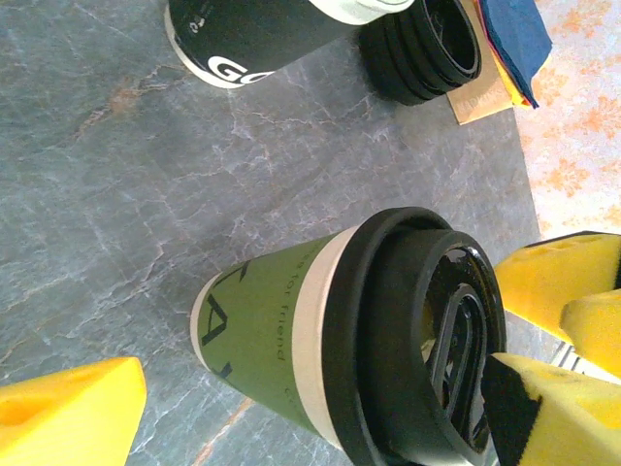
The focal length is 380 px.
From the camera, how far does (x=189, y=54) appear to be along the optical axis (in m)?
0.197

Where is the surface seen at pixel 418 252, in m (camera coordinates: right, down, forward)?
(0.031, 0.005, 0.106)

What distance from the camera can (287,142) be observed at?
25.1cm

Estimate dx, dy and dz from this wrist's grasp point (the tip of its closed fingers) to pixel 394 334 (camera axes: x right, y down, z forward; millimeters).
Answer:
(21, -10, 2)

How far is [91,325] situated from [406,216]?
137mm

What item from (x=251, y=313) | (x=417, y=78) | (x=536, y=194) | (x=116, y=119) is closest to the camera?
(x=251, y=313)

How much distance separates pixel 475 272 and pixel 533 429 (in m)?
0.060

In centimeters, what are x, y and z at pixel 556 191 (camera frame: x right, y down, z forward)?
(39.2, -6.6, 59.2)

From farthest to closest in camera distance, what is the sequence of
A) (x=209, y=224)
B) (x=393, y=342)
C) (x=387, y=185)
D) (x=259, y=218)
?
(x=387, y=185) → (x=259, y=218) → (x=209, y=224) → (x=393, y=342)

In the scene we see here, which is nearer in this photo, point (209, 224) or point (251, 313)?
point (251, 313)

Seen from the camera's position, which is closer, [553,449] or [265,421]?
[553,449]

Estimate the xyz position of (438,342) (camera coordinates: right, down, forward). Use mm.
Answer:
(38, 31, 108)

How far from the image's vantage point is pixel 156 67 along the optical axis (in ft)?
0.644

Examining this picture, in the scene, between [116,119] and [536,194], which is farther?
[536,194]

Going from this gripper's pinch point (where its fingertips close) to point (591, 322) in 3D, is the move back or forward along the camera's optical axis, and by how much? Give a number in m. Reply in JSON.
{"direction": "forward", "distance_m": 0.020}

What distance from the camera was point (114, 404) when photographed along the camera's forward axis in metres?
0.083

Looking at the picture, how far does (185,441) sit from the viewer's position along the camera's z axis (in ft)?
0.597

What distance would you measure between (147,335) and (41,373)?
0.042m

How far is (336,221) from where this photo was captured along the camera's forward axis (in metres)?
0.272

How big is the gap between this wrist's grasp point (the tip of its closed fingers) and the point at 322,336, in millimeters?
13

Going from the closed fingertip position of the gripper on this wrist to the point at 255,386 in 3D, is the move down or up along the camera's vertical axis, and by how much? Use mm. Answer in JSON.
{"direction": "down", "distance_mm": 21}

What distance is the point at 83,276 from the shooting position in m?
0.163

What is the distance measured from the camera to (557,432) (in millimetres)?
66

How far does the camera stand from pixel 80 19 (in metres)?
0.174

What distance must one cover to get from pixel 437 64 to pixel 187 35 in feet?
0.594

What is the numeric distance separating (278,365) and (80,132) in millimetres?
136

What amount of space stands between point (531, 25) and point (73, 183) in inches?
19.94
